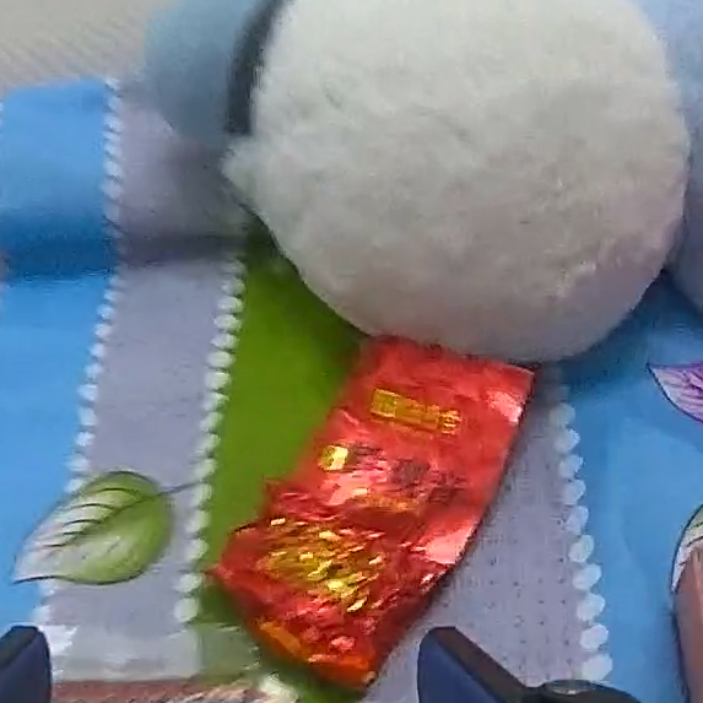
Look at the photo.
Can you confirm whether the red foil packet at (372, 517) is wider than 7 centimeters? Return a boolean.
false

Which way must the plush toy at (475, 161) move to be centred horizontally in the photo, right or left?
left

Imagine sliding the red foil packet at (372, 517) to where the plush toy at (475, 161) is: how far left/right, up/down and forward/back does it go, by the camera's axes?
2.7 centimeters to the right, then 9.6 centimeters up, then 1.3 centimeters back

